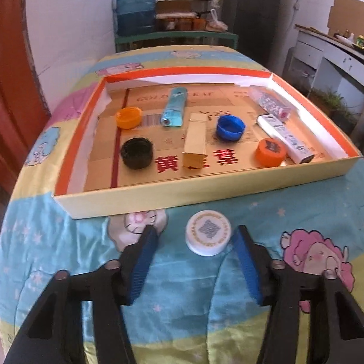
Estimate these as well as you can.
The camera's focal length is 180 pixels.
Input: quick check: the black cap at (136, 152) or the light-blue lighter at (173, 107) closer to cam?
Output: Of the black cap at (136, 152) and the light-blue lighter at (173, 107), the lower depth value goes to the black cap.
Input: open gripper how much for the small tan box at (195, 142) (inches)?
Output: A grasp on the small tan box at (195, 142) requires a jaw opening of about 0.7 inches.
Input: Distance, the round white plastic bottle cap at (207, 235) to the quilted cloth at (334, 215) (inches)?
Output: The straight-line distance between the round white plastic bottle cap at (207, 235) and the quilted cloth at (334, 215) is 5.0 inches.
